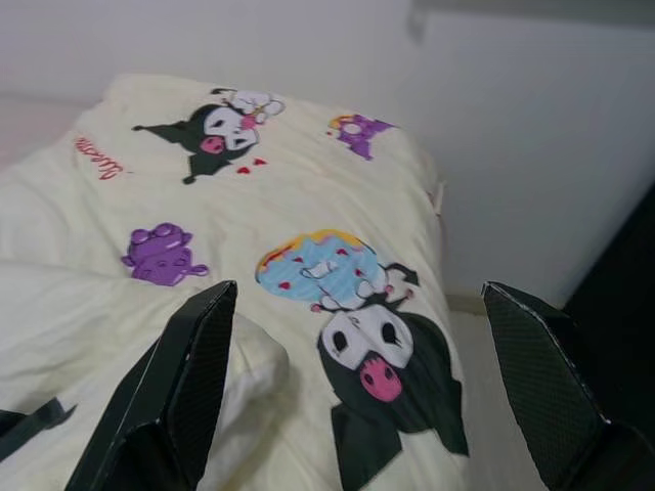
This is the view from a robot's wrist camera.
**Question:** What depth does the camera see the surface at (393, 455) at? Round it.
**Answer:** Around 14 inches

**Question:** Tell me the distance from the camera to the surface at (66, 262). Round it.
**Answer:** Around 19 inches

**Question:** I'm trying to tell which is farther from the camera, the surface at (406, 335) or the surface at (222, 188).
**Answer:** The surface at (222, 188)

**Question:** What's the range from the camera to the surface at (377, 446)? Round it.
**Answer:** Around 14 inches

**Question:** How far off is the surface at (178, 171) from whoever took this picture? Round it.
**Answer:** Around 25 inches

